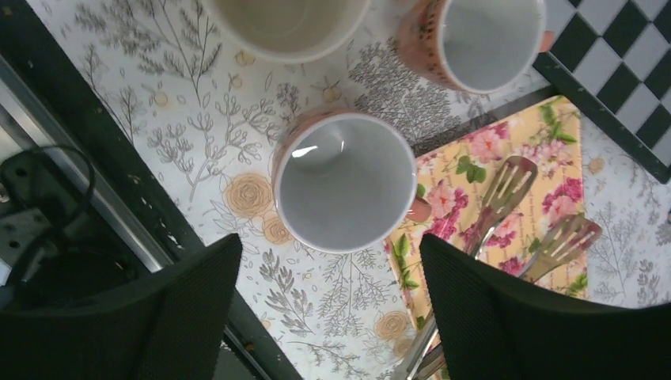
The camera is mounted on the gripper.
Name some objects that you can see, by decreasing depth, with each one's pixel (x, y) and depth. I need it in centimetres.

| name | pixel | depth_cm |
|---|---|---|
| floral napkin | [454, 178] | 31.8 |
| metal fork | [509, 185] | 30.6 |
| black white checkered board | [612, 58] | 29.3 |
| white mug | [343, 179] | 25.9 |
| white mug | [473, 46] | 23.4 |

